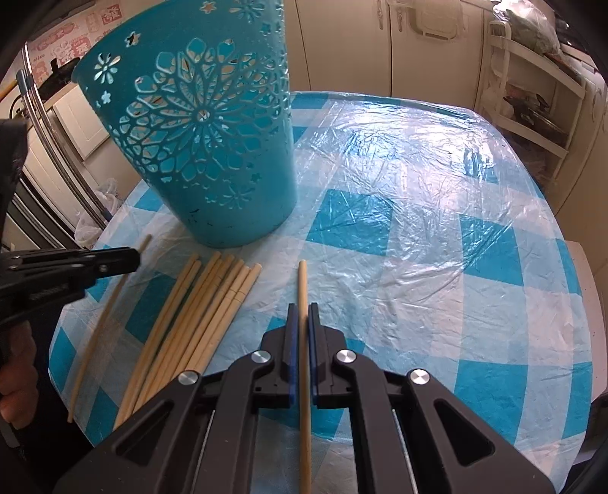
The tall teal cut-out holder @ (213, 152) lies at roughly 10 cm from the camera.
Measured in 3D, the distance from point (452, 119) to the tall teal cut-out holder @ (213, 152) is 32 cm.
The blue-and-white checked table @ (418, 228) lies at roughly 15 cm from the camera.
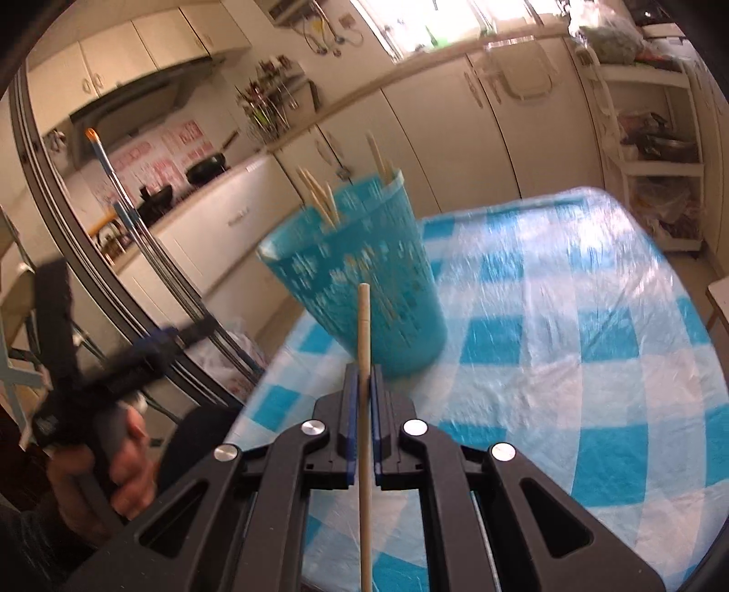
Point (151, 176) lies at roughly 121 cm from the camera.
Measured in 3D, the distance from point (297, 388) to point (283, 209) is 125 cm.
Point (341, 211) lies at roughly 27 cm from the camera.
